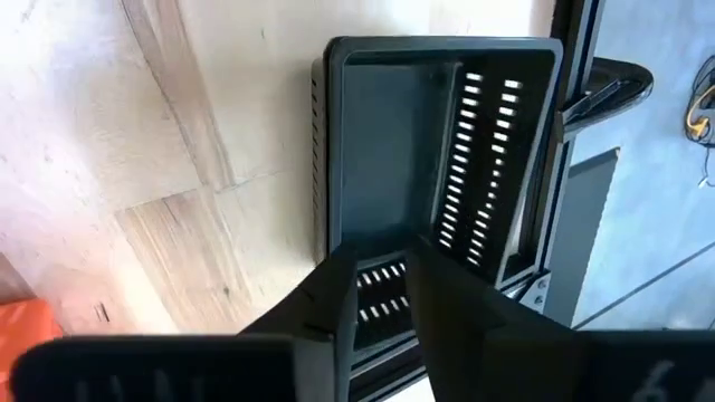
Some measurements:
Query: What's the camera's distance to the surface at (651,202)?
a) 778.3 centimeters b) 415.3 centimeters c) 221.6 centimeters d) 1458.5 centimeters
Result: c)
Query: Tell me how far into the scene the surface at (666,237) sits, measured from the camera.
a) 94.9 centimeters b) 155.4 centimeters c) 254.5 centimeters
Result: c)
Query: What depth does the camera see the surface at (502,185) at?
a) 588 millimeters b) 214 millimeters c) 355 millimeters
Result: b)
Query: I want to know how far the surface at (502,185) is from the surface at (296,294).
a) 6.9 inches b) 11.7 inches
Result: a)
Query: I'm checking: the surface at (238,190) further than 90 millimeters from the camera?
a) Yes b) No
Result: a)
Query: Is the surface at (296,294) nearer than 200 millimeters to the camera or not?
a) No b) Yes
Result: b)
